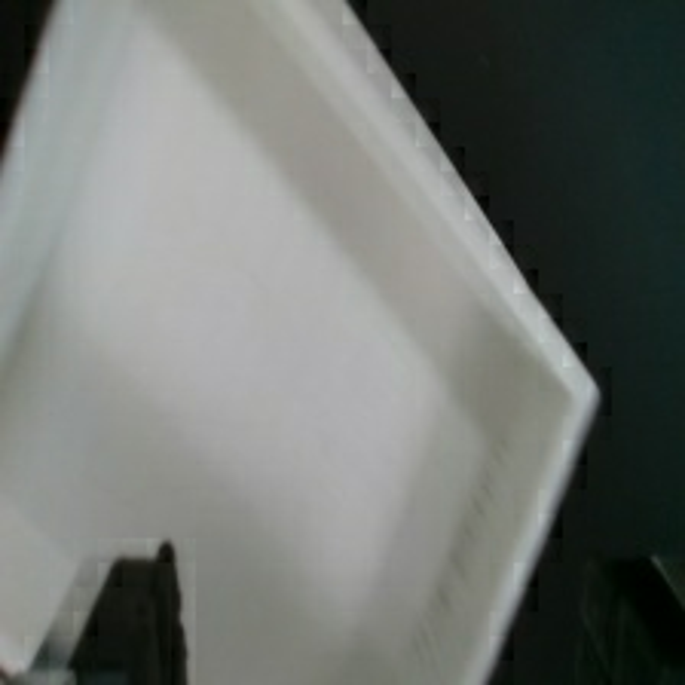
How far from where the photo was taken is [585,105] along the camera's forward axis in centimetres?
23.1

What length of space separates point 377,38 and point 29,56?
0.14m

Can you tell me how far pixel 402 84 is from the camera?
0.712 feet

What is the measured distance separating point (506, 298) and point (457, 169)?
1.70 inches

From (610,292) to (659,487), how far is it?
6.8 cm

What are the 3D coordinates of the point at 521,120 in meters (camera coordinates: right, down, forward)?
(0.081, -0.057, 0.227)

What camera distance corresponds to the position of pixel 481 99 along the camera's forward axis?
0.732 ft

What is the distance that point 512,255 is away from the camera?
232 millimetres

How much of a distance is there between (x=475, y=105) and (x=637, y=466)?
13.8 cm

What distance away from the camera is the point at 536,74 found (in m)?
0.23

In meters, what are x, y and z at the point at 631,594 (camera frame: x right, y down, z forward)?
(0.043, 0.022, 0.074)

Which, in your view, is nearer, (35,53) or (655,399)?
(35,53)

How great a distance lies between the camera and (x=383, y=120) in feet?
0.62

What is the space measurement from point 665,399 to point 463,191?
0.13 meters

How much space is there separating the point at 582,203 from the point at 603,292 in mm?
28

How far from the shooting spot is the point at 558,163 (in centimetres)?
23.2

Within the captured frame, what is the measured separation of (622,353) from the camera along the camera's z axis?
0.24 m

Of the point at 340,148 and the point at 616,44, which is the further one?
the point at 616,44

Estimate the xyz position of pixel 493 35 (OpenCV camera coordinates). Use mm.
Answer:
(67, -78, 222)

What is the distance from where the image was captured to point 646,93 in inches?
9.26
